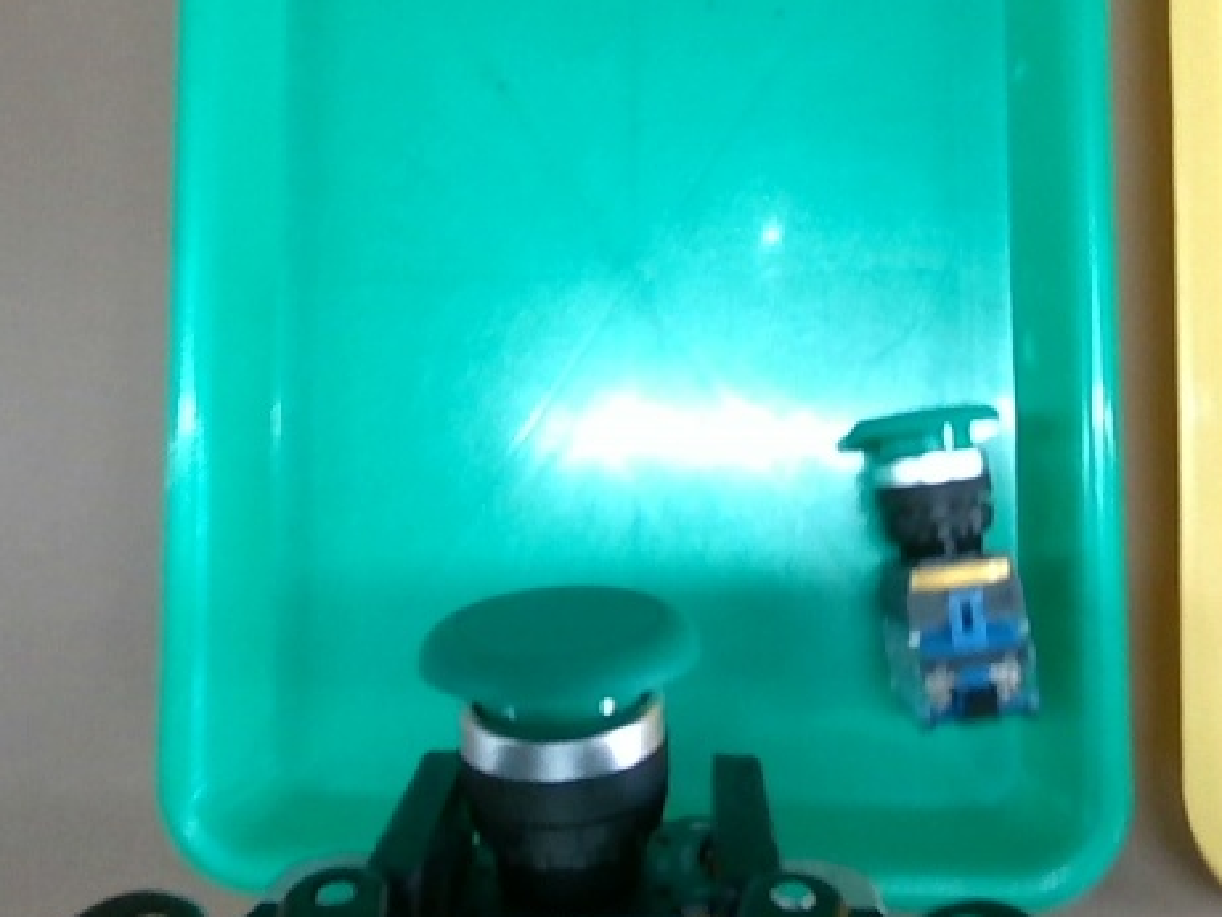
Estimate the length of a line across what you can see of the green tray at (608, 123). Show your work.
Actual size ≈ 24.9 cm
Opposite edges: (170, 359), (1117, 359)
Size in the image = 1117 − 170 = 947 px
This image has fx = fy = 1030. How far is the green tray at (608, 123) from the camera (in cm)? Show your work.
Distance = focal length × actual size ÷ size in the image = 1030 × 24.9 ÷ 947 = 27.1 cm
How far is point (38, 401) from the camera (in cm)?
30.6
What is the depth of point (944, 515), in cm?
25.4
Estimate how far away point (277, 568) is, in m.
0.295
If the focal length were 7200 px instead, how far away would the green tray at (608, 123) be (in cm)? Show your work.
Distance = focal length × actual size ÷ size in the image = 7200 × 24.9 ÷ 947 = 189.3 cm
